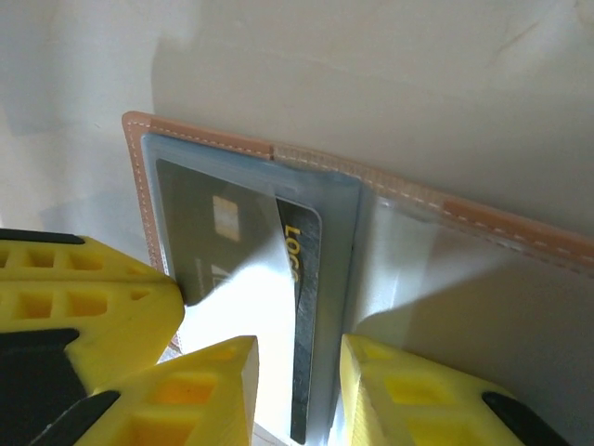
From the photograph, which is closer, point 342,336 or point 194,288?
point 342,336

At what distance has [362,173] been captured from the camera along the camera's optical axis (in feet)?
0.265

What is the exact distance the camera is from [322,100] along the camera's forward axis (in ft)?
0.265

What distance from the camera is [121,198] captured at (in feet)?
0.501

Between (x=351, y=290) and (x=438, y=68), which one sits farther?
(x=351, y=290)

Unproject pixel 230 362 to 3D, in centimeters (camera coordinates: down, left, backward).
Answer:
(2.9, 1.3, -7.5)

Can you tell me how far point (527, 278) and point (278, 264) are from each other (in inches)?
2.03

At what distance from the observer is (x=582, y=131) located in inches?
2.22

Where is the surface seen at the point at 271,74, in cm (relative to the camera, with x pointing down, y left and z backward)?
(-3.5, 0.6, -8.6)

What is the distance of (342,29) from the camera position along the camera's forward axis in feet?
0.237

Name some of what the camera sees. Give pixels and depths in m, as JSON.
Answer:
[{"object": "dark credit card", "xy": [302, 269], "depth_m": 0.084}]

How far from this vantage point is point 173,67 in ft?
0.344

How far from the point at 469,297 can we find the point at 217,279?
0.220ft

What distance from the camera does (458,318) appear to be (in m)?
0.077

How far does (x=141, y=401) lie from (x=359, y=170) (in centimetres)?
6.1

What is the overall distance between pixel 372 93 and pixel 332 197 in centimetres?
2.2

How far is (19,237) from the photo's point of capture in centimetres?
11.6

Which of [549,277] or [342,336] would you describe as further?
[342,336]
